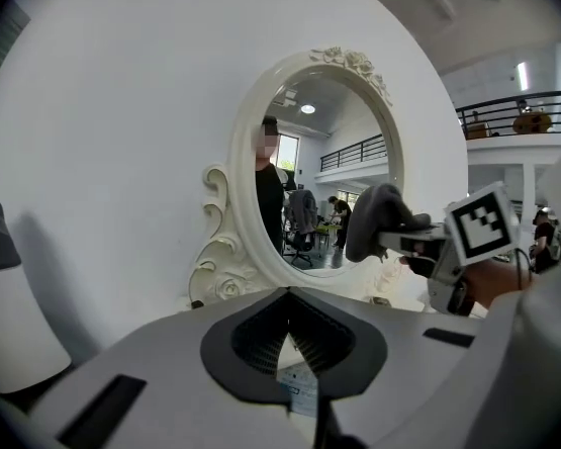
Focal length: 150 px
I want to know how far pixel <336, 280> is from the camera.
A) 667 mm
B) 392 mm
B
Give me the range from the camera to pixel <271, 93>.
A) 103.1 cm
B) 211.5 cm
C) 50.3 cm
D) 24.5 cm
D
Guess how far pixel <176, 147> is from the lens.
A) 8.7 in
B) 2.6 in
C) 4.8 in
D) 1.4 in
A
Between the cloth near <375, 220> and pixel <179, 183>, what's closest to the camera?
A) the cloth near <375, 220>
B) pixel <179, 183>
A
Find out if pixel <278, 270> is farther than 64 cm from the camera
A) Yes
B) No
B
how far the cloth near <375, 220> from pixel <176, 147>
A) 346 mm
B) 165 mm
A
